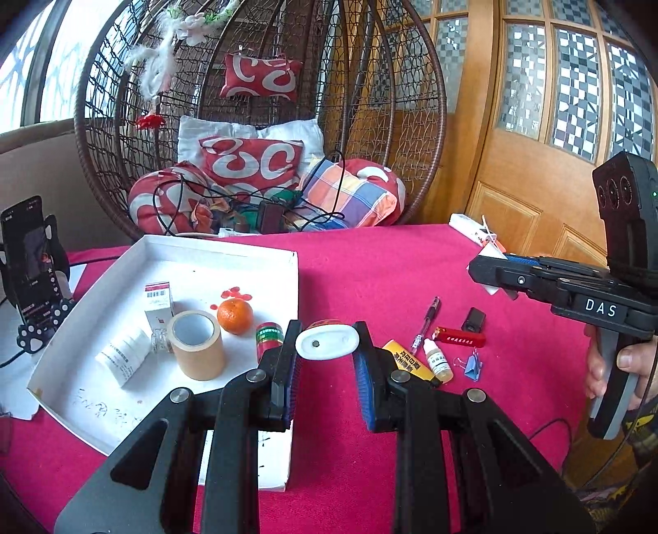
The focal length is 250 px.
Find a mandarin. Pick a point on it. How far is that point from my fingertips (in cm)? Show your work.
Where the fingertips would meet: at (325, 335), depth: about 13.1 cm
Mandarin: at (235, 314), depth: about 24.8 cm
Forward = object depth - fingertip depth = 24.8 - 13.1 = 11.7 cm
Right of the fingertips: about -9.3 cm
Down from the fingertips: about 1.3 cm
Distance = sqrt(forward^2 + right^2 + down^2) = sqrt(11.7^2 + (-9.3)^2 + 1.3^2) = 15.0 cm
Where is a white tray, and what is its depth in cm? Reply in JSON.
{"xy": [230, 251], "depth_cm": 35.1}
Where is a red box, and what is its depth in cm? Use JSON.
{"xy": [459, 337], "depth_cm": 29.1}
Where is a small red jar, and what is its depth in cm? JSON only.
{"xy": [269, 336], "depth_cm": 23.4}
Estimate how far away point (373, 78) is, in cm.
82.8
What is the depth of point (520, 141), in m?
0.51
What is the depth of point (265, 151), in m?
0.80
